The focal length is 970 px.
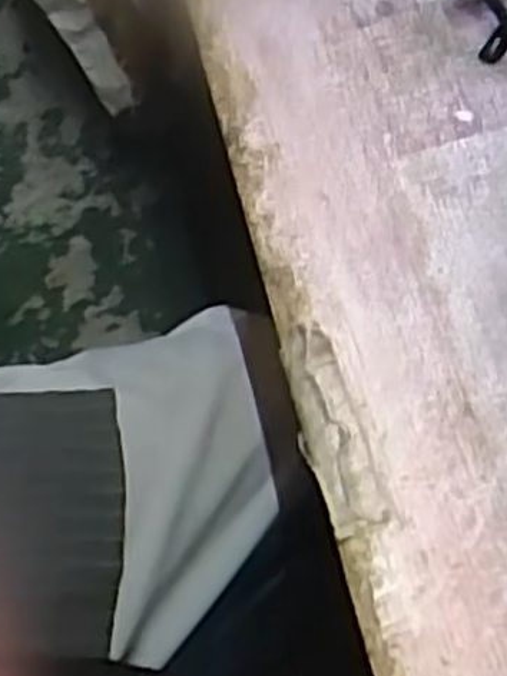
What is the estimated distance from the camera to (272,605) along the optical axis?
641 mm

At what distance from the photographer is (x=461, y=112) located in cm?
29.5

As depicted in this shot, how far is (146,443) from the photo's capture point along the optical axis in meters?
0.471

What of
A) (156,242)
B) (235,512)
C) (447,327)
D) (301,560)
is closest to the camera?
(447,327)

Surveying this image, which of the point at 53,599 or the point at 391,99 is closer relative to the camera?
the point at 391,99

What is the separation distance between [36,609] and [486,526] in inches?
9.16

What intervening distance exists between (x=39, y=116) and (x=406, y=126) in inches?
37.35

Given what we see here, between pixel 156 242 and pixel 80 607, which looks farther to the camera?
pixel 156 242

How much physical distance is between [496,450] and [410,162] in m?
0.090

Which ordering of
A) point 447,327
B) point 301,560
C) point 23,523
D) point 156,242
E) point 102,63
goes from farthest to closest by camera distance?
1. point 156,242
2. point 102,63
3. point 301,560
4. point 23,523
5. point 447,327

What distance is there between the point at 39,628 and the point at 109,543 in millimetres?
44

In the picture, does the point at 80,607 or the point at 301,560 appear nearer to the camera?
the point at 80,607

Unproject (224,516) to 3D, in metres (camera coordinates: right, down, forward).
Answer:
(-0.013, 0.084, 0.497)

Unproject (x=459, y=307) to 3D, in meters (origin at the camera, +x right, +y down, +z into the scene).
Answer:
(0.059, -0.009, 0.275)

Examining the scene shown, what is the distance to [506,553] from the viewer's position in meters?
0.253

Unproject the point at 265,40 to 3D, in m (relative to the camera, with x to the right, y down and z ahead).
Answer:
(0.004, -0.098, 0.311)

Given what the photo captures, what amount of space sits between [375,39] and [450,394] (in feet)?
0.394

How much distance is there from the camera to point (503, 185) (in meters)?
0.286

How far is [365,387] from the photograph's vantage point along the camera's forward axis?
27.1 cm

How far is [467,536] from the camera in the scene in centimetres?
25.6

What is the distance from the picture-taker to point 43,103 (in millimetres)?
1176

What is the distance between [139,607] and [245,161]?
0.245 metres

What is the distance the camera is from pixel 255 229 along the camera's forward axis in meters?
0.291
